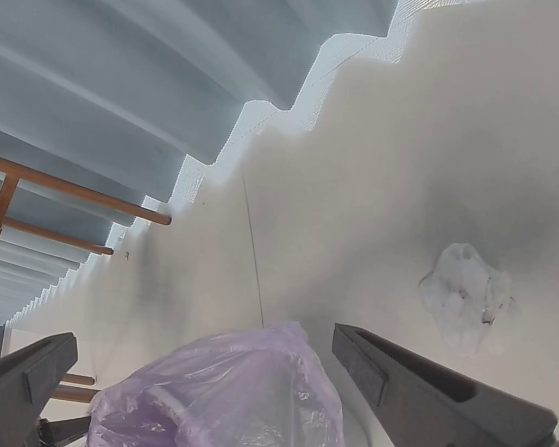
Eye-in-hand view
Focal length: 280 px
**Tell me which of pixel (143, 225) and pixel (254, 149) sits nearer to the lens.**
I'd say pixel (254, 149).

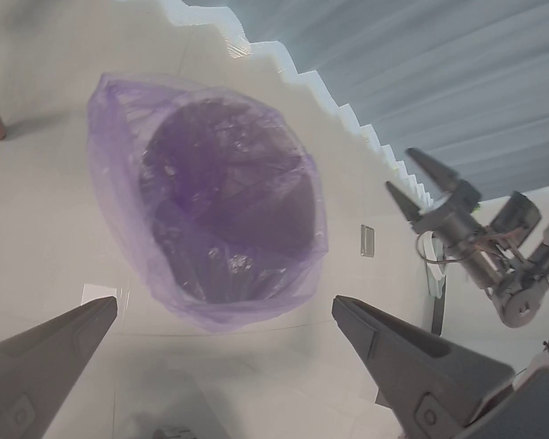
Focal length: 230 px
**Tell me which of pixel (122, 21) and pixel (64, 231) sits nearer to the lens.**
I'd say pixel (64, 231).

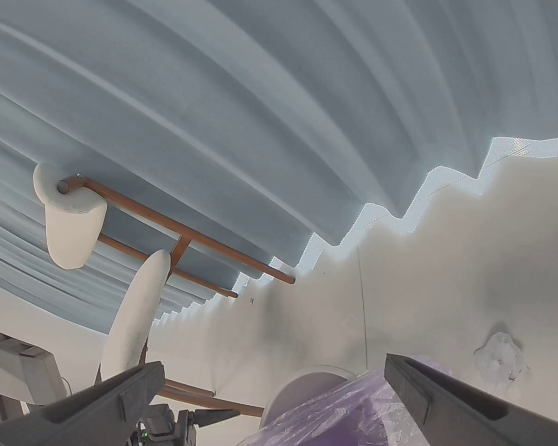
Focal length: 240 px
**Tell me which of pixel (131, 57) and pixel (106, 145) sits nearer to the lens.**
I'd say pixel (131, 57).

